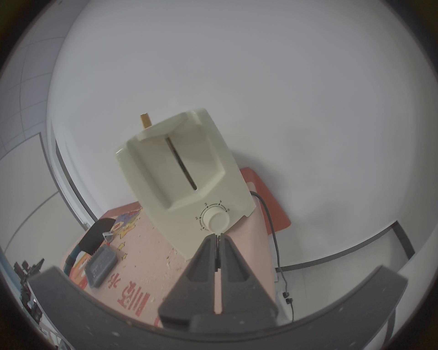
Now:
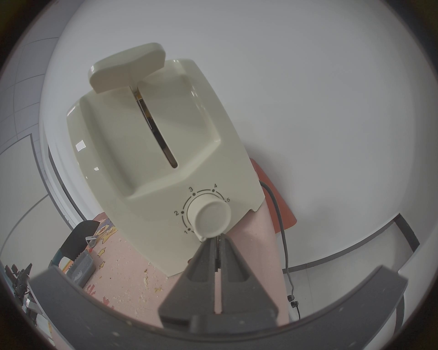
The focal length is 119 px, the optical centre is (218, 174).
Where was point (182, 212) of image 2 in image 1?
[200, 217]
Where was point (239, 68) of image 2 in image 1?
[243, 89]
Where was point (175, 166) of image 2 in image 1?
[195, 189]
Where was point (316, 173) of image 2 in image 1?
[308, 182]
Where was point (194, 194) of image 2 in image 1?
[207, 207]
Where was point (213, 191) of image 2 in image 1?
[219, 204]
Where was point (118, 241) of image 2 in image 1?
[137, 236]
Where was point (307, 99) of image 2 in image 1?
[303, 118]
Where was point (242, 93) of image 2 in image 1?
[245, 113]
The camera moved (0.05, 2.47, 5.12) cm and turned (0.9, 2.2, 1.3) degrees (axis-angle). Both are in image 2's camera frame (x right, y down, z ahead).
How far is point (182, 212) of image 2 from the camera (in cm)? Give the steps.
Match in image 1: (200, 217)
Lens distortion: small
With the camera's turn undone = (200, 217) rotated by (-0.9, -2.2, -1.3) degrees = (196, 220)
Shift in x = 196 - 182 = 14 px
Pixels from centre = 196 - 218 = -22 px
Depth = (focal length * move right - pixels from centre * move ahead) / shift = (119 * 0.05 - (-22) * 5.12) / 14 = (5.95 - (-112.64)) / 14 = 118.59 / 14 = 8.5 cm
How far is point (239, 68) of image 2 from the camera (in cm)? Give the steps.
Match in image 1: (243, 89)
Lens distortion: too large to triangulate
Estimated depth ≈ 19.9 cm
